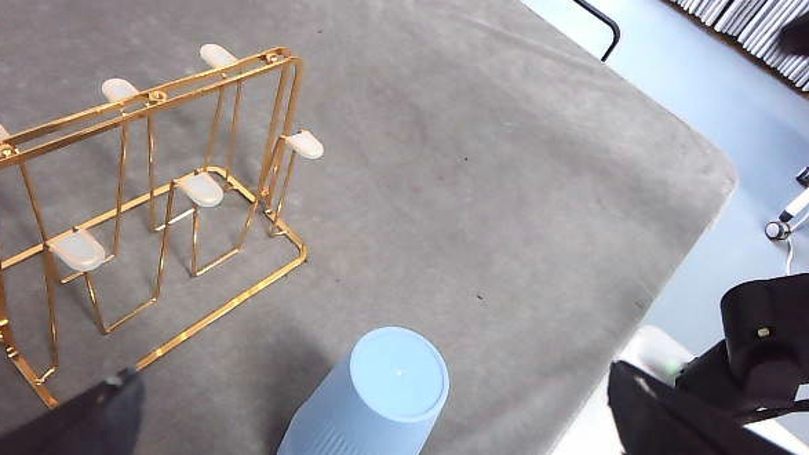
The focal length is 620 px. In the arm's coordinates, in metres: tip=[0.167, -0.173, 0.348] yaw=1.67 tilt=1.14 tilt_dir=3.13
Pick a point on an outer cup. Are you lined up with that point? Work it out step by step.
Outer cup: pixel (354, 439)
Going straight down, the gripper lands: below the picture
Error right in the picture ≈ 0.040 m
Error up in the picture ≈ 0.092 m
Picture right, in the arm's axes = (cos(yaw), sin(yaw)) = (cos(1.67), sin(1.67)) = (-0.099, 0.995)
Picture up, in the arm's axes = (-sin(yaw), cos(yaw)) = (-0.995, -0.099)
Move = error right × picture right + error up × picture up = 0.040 × (-0.099, 0.995) + 0.092 × (-0.995, -0.099) = (-0.096, 0.031) m
New position = tip + move = (0.167, -0.173) + (-0.096, 0.031) = (0.071, -0.142) m
Length of the move = √((-0.096)² + 0.031²) = 0.101 m
Lined up (within 0.02 m)? 0.101 ≥ 0.02, so no
